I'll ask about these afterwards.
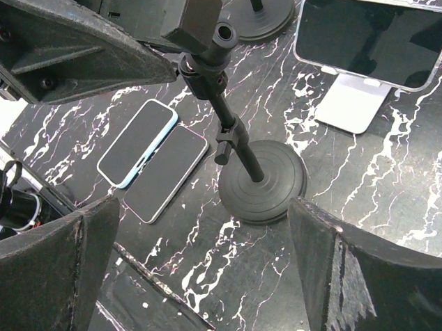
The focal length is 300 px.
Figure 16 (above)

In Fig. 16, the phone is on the left.
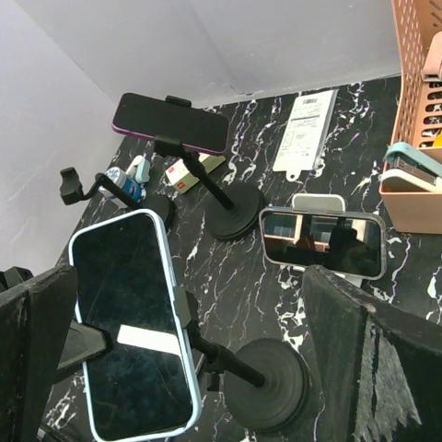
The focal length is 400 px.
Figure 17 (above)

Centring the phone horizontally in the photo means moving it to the right.
